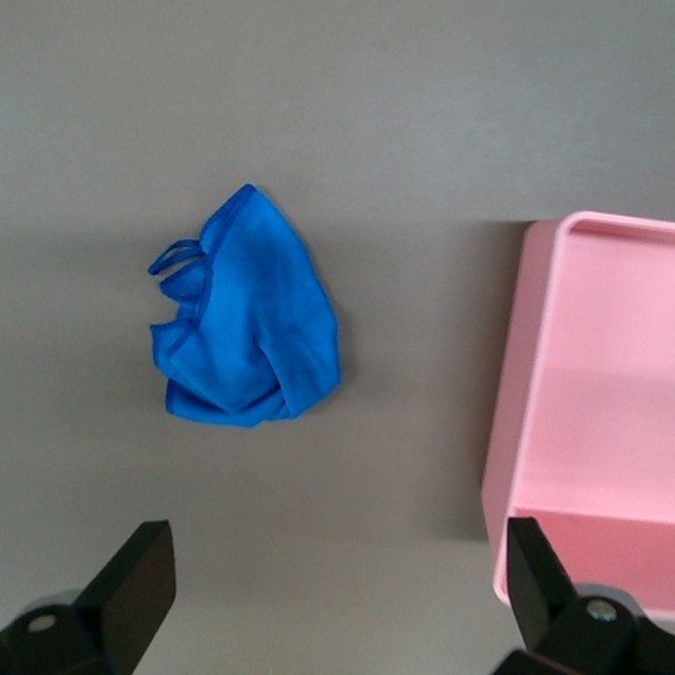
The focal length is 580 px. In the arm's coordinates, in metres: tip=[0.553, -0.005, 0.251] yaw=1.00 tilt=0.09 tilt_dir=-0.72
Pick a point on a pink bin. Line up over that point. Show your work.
Pink bin: at (669, 436)
Where the gripper would land: (364, 328)
Offset right in the picture ≈ 0.231 m
Offset up in the picture ≈ -0.087 m
Picture right, in the arm's axes = (cos(yaw), sin(yaw)) = (cos(1.00), sin(1.00)) = (0.540, 0.841)
Picture up, in the arm's axes = (-sin(yaw), cos(yaw)) = (-0.841, 0.540)
Move = offset right × picture right + offset up × picture up = 0.231 × (0.540, 0.841) + (-0.087) × (-0.841, 0.540) = (0.198, 0.147) m
Target = tip + move = (0.553, -0.005) + (0.198, 0.147) = (0.751, 0.142) m
Length of the move = √(0.198² + 0.147²) = 0.247 m
Lined up to begin with (within 0.02 m)? 0.247 ≥ 0.02, so no
